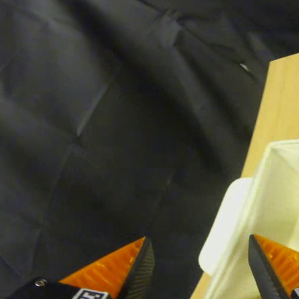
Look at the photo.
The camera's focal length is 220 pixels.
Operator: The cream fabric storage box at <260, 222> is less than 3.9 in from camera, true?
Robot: nope
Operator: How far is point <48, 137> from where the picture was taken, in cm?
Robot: 66.9 cm.
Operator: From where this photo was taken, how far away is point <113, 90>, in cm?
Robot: It's roughly 74.0 cm from the lens.
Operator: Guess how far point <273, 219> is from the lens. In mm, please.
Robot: Somewhere near 242 mm.
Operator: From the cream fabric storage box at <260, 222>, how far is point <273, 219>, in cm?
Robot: About 3.0 cm apart.
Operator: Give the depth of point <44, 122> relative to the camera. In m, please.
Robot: I'd say 0.664 m.
